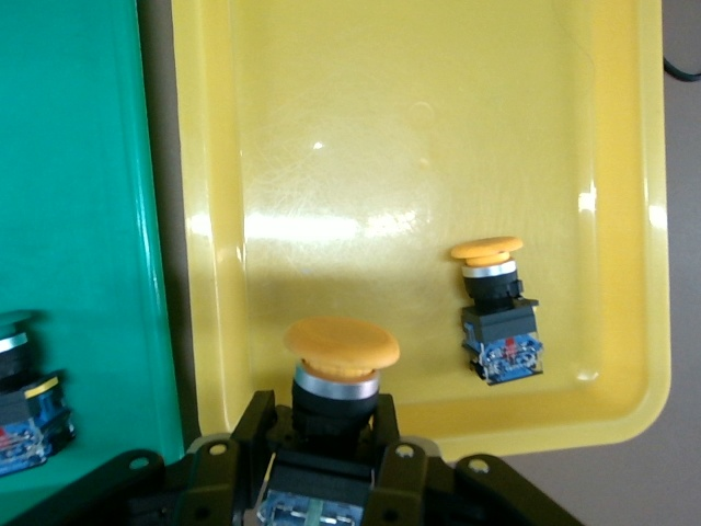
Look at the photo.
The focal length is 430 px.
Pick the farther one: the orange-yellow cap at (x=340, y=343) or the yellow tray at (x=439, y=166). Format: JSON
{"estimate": "yellow tray"}
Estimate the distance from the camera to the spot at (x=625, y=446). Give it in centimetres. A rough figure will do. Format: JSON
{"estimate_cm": 27}
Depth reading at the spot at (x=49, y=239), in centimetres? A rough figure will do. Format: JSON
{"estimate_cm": 23}
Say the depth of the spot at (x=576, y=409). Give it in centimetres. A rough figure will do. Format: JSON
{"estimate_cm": 25}
